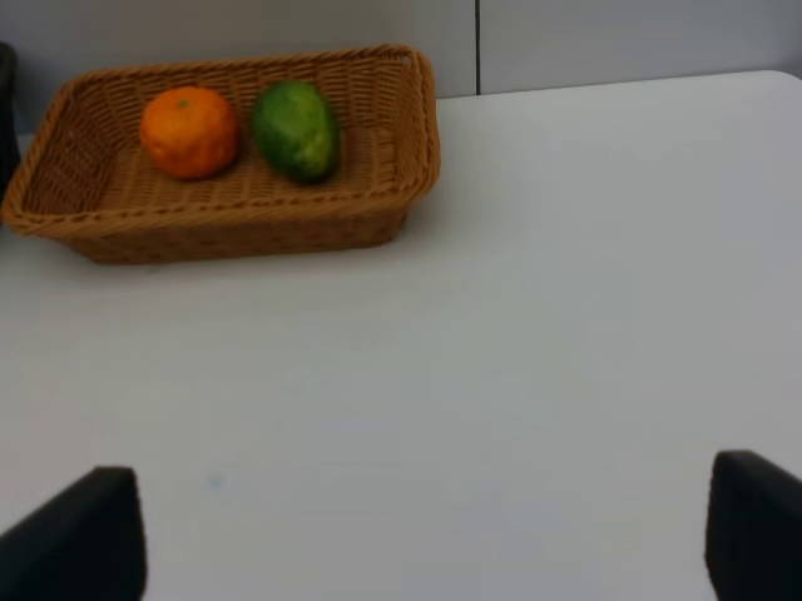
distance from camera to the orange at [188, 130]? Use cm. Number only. 56.9
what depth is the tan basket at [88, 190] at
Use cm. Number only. 58.7
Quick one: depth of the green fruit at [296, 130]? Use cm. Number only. 55.5
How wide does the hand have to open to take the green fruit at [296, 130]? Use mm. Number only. 63
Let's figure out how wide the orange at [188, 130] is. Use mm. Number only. 72
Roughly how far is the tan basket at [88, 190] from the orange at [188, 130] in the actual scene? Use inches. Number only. 3.7
